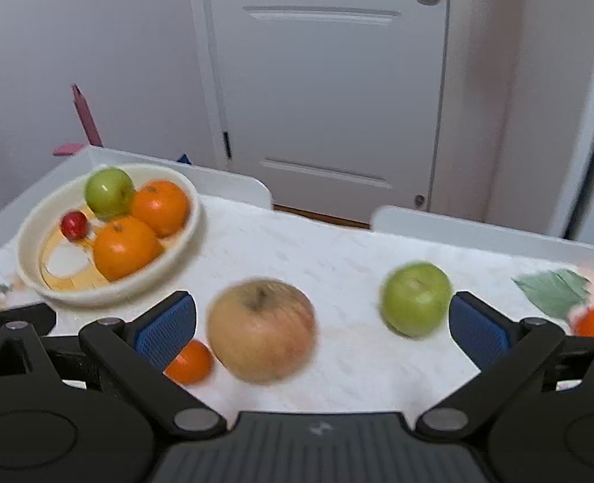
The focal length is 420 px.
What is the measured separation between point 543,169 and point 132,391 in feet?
1.767

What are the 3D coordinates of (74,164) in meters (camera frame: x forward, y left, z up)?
(0.478, 0.282, 0.091)

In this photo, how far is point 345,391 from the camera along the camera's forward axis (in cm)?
27.8

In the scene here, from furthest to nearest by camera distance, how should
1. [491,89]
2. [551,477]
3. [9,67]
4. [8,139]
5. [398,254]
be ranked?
[491,89] → [8,139] → [9,67] → [398,254] → [551,477]

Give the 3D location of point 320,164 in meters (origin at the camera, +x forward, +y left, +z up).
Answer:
(1.443, -0.082, 0.266)

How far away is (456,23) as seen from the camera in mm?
947

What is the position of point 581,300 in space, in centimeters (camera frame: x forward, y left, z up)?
(30.1, -24.0, -5.7)

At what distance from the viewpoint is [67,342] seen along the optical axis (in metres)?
0.087

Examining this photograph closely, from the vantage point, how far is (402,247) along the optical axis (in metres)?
0.372

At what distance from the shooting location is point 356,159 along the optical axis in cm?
137.3

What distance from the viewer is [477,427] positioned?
0.057m

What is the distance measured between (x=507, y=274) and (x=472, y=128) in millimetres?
932

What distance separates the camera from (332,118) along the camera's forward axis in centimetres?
130.9

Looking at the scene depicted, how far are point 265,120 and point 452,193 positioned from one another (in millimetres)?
677

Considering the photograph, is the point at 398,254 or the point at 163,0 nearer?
the point at 398,254

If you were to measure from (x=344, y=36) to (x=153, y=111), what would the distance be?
0.625 m

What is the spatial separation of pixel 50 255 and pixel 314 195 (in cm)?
122.0

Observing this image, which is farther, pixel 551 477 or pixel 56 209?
pixel 56 209

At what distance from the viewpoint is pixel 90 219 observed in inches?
16.92

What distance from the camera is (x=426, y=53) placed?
1043 mm

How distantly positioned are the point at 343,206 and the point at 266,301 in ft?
4.223

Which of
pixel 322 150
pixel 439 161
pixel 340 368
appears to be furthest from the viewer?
pixel 322 150
